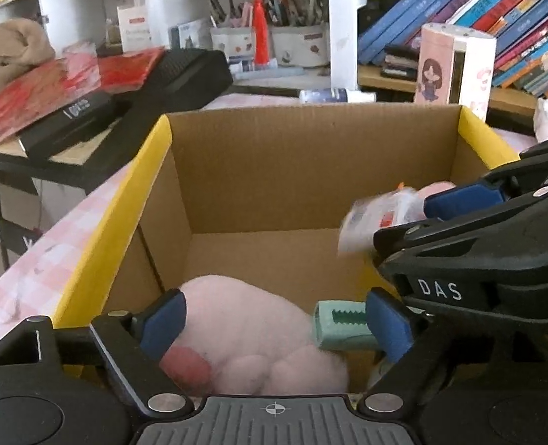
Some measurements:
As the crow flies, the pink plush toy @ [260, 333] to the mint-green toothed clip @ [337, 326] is 37 millimetres.
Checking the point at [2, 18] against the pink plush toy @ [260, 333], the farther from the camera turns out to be the point at [2, 18].
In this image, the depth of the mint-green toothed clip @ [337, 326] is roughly 172 millimetres.
